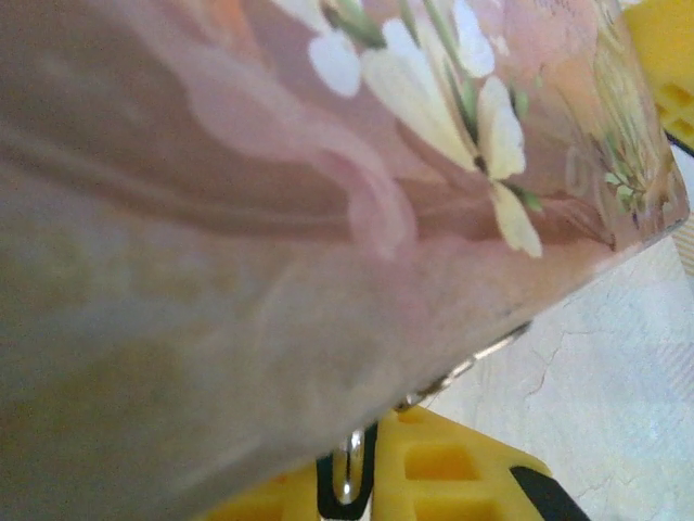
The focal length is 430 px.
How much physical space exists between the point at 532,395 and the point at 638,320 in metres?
0.208

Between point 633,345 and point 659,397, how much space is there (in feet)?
0.177

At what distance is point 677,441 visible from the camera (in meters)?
0.337

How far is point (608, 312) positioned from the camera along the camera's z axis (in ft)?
1.004

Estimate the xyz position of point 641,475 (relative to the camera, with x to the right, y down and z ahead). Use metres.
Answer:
(0.194, 0.138, 0.271)

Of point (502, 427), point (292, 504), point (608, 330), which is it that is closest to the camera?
point (292, 504)

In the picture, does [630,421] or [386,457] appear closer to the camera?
[386,457]

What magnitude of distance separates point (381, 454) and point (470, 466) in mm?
13

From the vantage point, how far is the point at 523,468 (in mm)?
62

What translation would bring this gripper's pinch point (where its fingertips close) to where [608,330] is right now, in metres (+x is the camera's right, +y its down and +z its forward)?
(0.188, 0.013, 0.204)

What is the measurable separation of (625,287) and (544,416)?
200 mm

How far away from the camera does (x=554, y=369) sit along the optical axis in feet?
0.746

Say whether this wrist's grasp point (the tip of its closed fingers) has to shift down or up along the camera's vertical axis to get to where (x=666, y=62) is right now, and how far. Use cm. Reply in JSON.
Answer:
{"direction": "up", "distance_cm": 9.4}

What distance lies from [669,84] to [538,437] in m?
0.154

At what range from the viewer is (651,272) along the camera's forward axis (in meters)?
0.414

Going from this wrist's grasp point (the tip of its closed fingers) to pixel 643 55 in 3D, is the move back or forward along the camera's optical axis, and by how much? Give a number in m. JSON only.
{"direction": "forward", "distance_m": 0.036}

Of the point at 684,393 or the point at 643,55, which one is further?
the point at 684,393

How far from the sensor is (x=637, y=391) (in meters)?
0.305

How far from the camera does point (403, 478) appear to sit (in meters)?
0.061

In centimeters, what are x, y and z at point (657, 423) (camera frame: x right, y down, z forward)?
(23.8, 12.2, 31.7)

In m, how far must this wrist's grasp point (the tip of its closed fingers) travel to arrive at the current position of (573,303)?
0.226

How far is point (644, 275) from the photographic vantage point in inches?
15.61

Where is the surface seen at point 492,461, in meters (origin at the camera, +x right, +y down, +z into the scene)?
(0.023, 0.030, 0.064)

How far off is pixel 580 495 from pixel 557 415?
41 millimetres

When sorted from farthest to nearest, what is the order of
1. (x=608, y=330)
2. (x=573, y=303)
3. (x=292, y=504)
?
(x=608, y=330) > (x=573, y=303) > (x=292, y=504)

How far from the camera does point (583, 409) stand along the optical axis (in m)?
0.239

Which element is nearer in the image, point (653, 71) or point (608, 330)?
point (653, 71)
